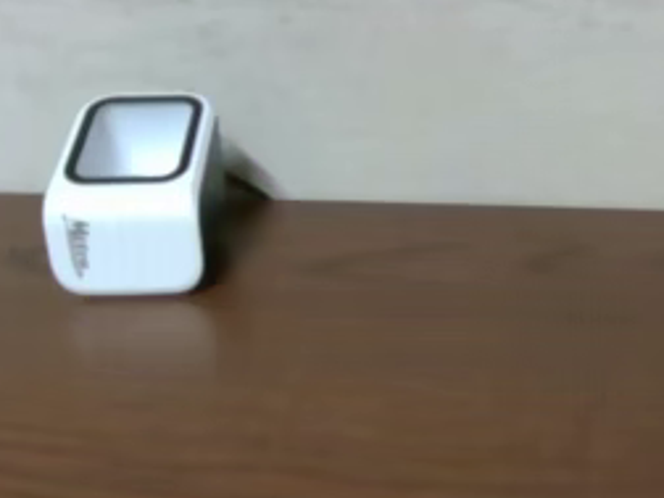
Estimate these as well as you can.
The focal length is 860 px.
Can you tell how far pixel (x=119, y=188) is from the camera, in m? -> Approximately 0.498m.
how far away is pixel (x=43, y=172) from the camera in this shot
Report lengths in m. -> That's 0.669m.
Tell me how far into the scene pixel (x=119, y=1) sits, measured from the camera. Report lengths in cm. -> Somewhere near 59.7cm.
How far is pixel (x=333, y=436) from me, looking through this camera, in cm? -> Depth: 38.8cm.
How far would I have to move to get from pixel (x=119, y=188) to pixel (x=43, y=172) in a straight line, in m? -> They're about 0.195m apart.
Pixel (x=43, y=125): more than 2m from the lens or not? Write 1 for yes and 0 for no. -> 0
